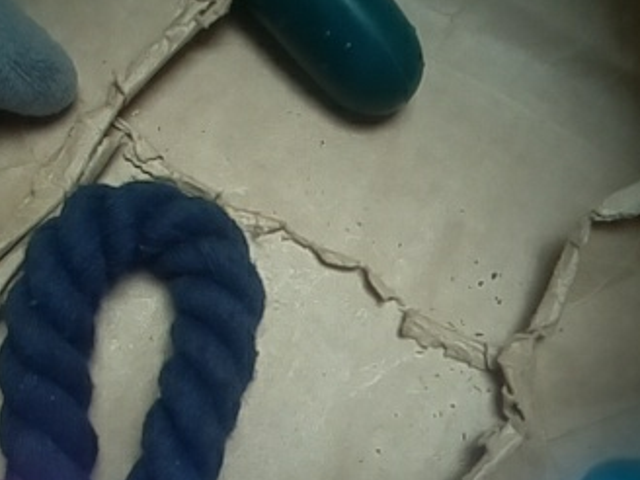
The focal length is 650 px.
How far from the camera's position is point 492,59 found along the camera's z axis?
170mm

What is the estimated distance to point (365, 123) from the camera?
0.161 m

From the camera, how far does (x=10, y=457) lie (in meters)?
0.109

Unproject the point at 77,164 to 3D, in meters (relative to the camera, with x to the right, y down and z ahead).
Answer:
(-0.051, -0.016, 0.136)

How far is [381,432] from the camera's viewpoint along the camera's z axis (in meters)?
0.138

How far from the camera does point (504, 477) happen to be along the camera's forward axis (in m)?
0.138

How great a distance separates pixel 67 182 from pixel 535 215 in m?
0.110

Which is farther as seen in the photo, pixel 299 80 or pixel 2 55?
pixel 299 80

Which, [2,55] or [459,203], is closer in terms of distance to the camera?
[2,55]

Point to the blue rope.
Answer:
(164, 467)

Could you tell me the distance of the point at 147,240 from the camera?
0.126 metres

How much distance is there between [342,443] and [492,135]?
3.35 inches

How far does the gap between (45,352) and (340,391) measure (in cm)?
6.2

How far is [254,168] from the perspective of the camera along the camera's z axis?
15.1 cm

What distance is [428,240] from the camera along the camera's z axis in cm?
15.5

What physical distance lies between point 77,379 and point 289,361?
45 mm

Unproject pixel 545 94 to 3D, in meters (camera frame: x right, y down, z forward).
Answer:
(0.058, -0.037, 0.170)
